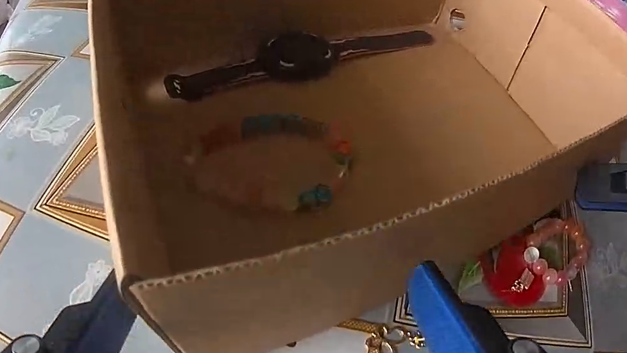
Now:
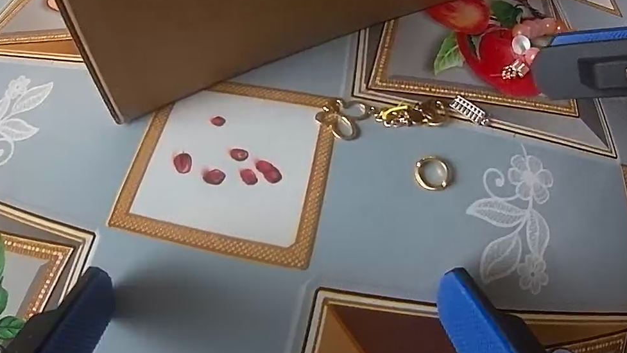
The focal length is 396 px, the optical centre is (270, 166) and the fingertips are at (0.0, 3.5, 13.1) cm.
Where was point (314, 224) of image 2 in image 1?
out of view
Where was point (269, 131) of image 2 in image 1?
[330, 352]
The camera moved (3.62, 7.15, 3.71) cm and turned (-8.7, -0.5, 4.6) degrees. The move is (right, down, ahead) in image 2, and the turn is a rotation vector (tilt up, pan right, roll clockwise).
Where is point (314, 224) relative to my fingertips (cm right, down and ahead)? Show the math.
Match in image 1: out of view, so can't triangulate
Depth by eye ≈ 12.6 cm
Right of the camera = (x − centre x) × depth ÷ focal length = (314 − 270) × 12.6 ÷ 396 = 1.4 cm
Down from the camera = (y − centre y) × depth ÷ focal length = (224 − 166) × 12.6 ÷ 396 = 1.8 cm
From the fingertips = (right, down, depth) − fingertips = (1.4, 1.8, 12.6) − (0.0, 3.5, 13.1) = (1.4, -1.7, -0.5) cm
Between the fingers? maybe
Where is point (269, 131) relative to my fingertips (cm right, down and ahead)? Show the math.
Match in image 1: (330, 352)
Lens distortion: too large to triangulate
Depth by eye ≈ 14.5 cm
Right of the camera = (x − centre x) × depth ÷ focal length = (269 − 270) × 14.5 ÷ 396 = 0.0 cm
Down from the camera = (y − centre y) × depth ÷ focal length = (131 − 166) × 14.5 ÷ 396 = -1.3 cm
From the fingertips = (right, down, depth) − fingertips = (0.0, -1.3, 14.5) − (0.0, 3.5, 13.1) = (0.0, -4.8, 1.4) cm
Between the fingers? no
